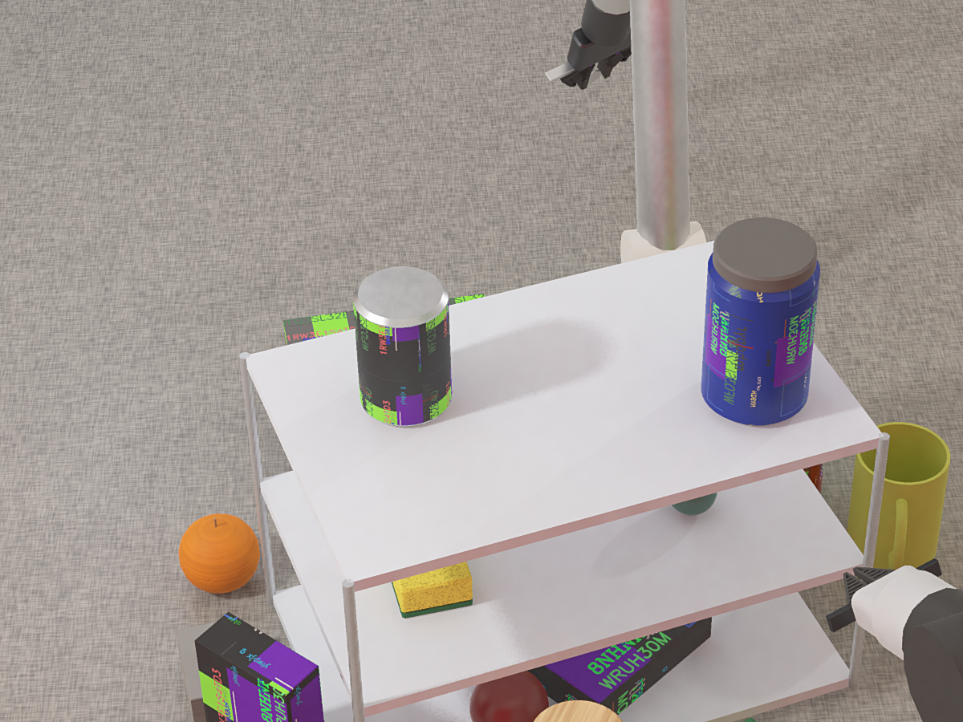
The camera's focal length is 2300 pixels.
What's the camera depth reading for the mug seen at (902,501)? 6.7 feet
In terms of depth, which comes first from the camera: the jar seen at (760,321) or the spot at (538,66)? the jar seen at (760,321)
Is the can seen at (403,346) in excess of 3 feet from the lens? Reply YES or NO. YES
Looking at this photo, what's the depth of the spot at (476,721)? 6.3 feet
